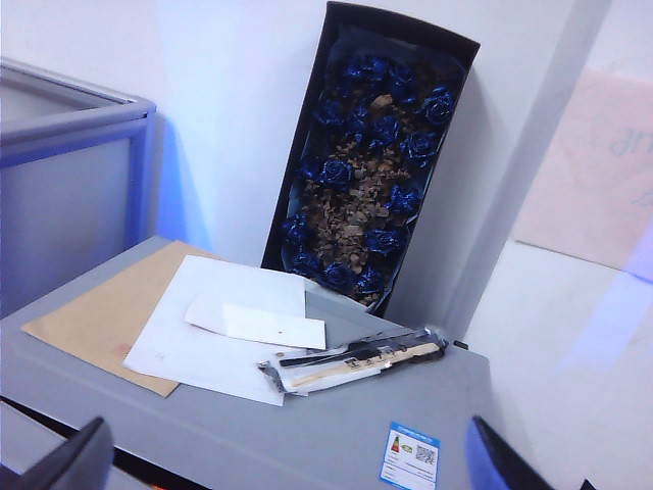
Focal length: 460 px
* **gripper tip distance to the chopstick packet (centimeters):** 38.1
